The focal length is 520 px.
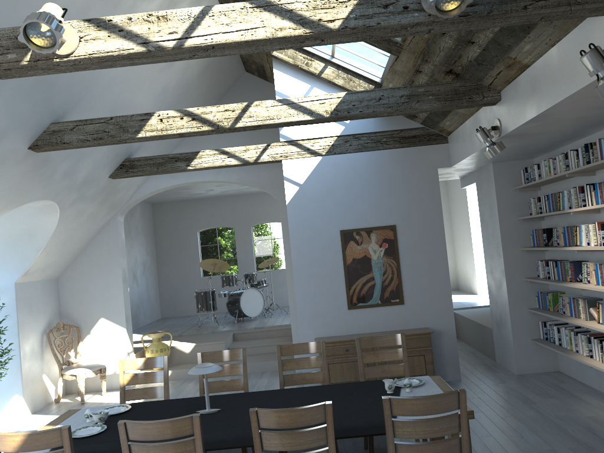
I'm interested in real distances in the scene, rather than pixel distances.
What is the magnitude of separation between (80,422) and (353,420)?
2096 mm

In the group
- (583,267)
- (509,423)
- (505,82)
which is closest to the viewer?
(505,82)

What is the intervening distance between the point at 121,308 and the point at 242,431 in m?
5.41

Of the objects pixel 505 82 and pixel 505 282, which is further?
pixel 505 282

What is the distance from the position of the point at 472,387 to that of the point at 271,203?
7988 mm

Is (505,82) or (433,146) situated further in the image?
(433,146)

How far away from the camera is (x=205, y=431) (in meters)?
3.44

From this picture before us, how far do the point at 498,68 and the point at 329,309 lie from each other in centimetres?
363

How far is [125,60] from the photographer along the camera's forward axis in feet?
10.3

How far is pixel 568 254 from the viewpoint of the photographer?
20.3ft

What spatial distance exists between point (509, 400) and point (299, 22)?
4745 millimetres

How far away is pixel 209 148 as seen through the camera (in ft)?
27.2

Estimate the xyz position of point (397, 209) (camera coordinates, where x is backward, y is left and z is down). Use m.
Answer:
(-6.89, -1.26, -0.22)

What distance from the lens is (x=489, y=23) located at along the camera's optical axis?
3.12 m

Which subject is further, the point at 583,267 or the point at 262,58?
the point at 262,58

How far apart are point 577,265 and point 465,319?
342cm

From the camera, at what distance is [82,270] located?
8.24 m

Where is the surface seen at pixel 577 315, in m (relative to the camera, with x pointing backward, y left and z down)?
(-5.73, -3.01, 0.97)

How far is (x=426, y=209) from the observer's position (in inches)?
271

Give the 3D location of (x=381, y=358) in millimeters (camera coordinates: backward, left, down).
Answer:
(-4875, -745, 1229)

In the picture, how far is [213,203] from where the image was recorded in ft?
44.1

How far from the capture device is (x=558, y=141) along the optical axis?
5.68m

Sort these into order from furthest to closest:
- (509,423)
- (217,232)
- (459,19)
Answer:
(217,232) > (509,423) > (459,19)
